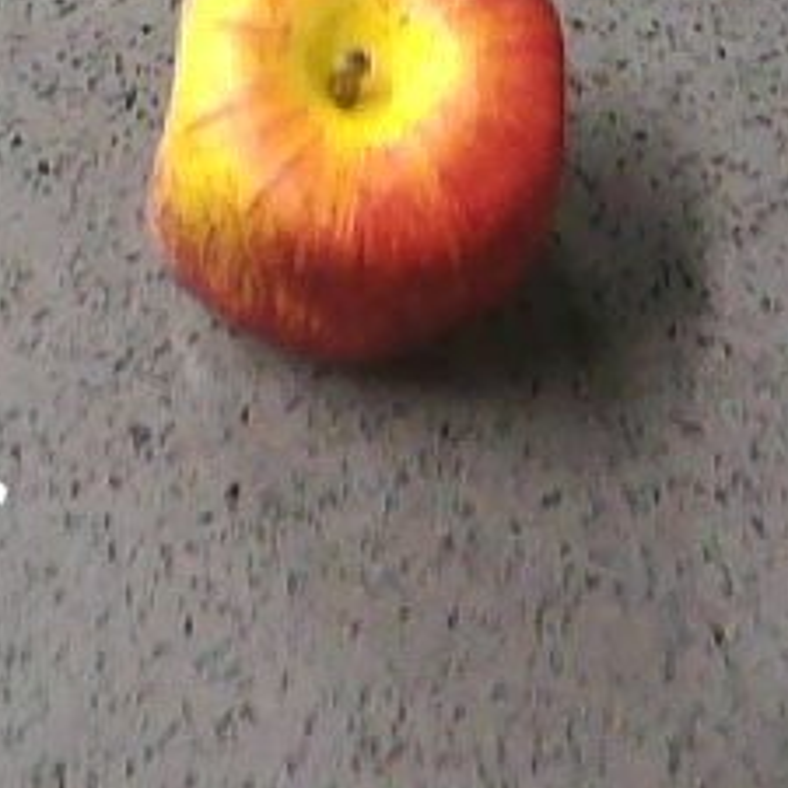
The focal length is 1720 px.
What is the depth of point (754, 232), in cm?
31.7
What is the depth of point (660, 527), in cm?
29.9
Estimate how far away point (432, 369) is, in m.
0.307
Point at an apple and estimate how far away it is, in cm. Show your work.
Location: (351, 197)
Edge pixels: (169, 101), (559, 168)
Apparent size = sqrt((559 - 169)**2 + (168 - 101)**2) = 396 px
Actual size ~ 5.9 cm
Distance from the camera = focal length * actual size / apparent size = 1720 * 5.9 / 396 = 25.6 cm
